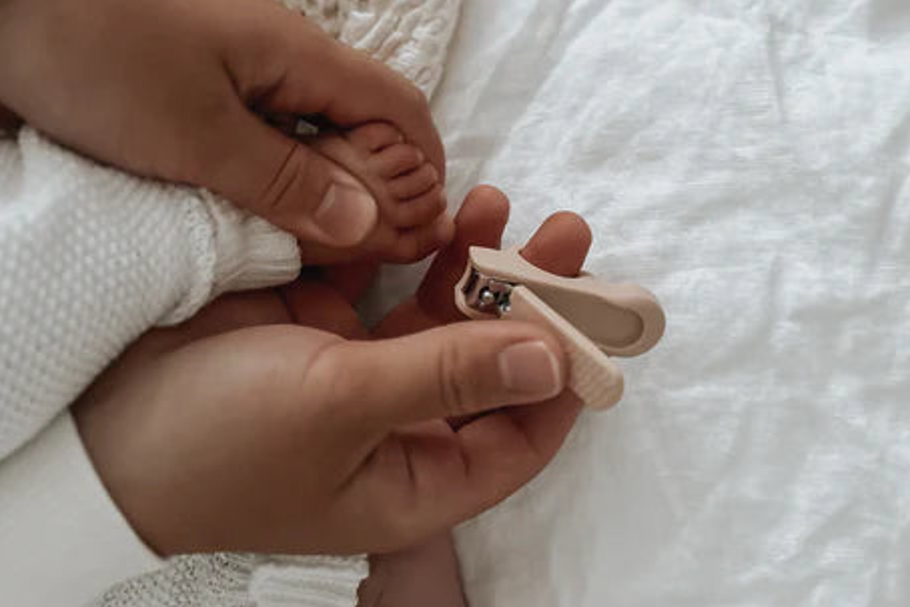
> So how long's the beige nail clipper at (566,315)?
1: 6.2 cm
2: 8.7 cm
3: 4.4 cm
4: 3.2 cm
1
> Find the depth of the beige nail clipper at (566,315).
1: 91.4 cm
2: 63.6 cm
2
